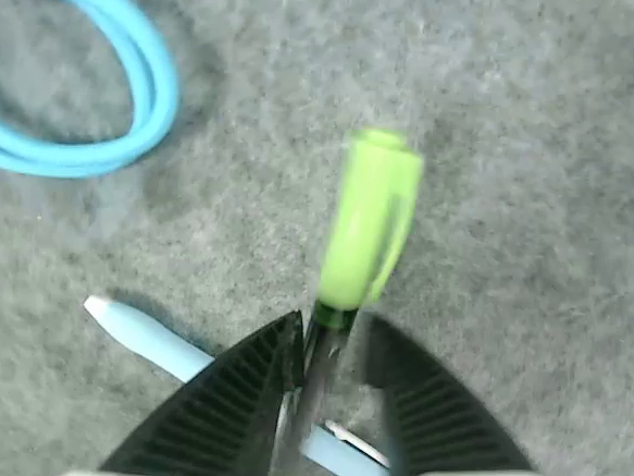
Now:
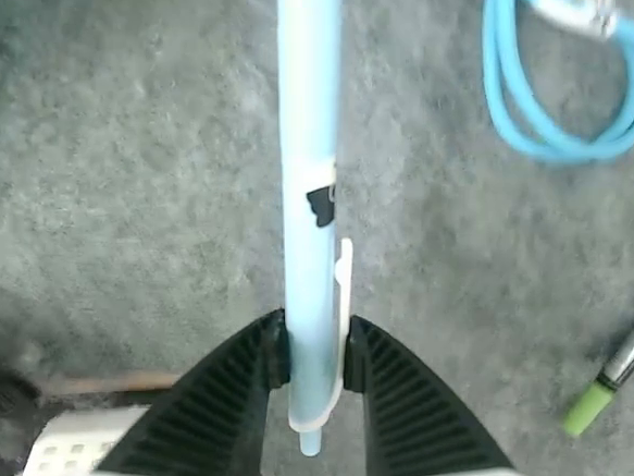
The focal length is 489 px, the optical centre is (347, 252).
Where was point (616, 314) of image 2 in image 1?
hidden
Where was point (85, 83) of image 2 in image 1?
out of view
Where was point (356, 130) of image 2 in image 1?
out of view
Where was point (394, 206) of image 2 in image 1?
out of view
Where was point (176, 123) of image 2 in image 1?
out of view
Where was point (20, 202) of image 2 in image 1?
out of view
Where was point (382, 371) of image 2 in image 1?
on the gripper
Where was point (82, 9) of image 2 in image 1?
out of view
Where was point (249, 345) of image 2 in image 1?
on the gripper
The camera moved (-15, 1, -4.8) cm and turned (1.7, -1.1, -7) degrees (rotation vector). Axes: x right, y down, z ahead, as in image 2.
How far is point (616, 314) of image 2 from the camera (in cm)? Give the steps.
Match in image 1: hidden, so can't triangulate
Depth by eye ≈ 21.3 cm
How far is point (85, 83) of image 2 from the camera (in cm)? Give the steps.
Match in image 1: out of view, so can't triangulate
Depth by eye ≈ 17.1 cm
